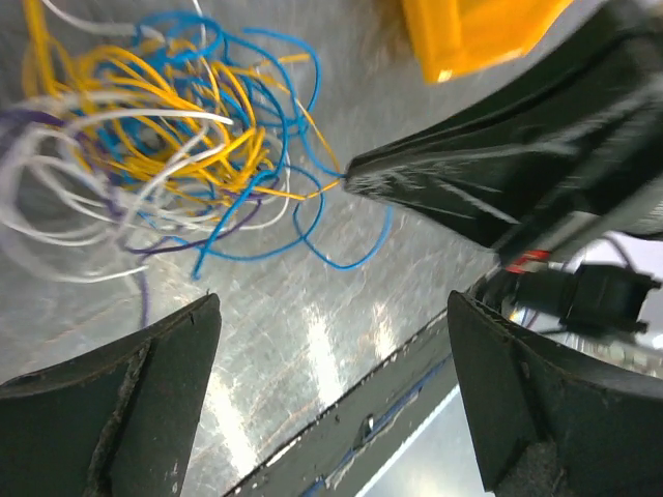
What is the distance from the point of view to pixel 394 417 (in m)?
0.397

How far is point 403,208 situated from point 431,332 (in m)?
0.248

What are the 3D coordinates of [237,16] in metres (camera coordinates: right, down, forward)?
(-0.051, -0.119, 0.204)

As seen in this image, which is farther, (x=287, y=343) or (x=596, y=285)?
(x=596, y=285)

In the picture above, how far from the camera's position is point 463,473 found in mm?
570

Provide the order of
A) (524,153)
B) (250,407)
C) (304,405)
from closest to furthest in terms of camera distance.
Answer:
(524,153), (250,407), (304,405)

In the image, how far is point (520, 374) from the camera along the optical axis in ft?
0.294

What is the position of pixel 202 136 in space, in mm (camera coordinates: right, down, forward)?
(-61, -51, 182)

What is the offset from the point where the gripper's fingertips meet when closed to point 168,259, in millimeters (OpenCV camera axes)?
(-85, -14, 59)

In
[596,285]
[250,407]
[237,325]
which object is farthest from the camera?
[596,285]

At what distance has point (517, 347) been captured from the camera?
9.3 cm

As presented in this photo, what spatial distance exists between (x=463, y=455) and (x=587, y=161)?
0.518m

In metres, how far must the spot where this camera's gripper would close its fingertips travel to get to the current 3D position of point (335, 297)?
0.155

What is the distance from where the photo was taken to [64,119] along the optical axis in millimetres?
158

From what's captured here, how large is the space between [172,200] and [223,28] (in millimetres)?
89

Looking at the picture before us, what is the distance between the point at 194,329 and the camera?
0.121 m

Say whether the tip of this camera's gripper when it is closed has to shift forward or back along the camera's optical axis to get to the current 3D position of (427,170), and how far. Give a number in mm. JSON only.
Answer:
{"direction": "forward", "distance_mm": 27}

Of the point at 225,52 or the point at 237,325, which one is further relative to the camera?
the point at 237,325

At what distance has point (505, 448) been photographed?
9.8cm

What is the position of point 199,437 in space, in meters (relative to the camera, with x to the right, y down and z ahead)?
(-0.084, 0.115, 0.246)

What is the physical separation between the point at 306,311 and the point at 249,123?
0.443 ft

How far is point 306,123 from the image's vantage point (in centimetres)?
24.9

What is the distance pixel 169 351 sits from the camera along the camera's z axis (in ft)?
0.337

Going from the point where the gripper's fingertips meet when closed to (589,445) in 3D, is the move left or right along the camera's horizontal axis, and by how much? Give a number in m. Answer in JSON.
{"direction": "right", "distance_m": 0.043}

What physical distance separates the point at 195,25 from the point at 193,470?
0.250 metres

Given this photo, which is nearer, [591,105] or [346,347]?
[591,105]

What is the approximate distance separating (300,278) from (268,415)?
3.93 inches
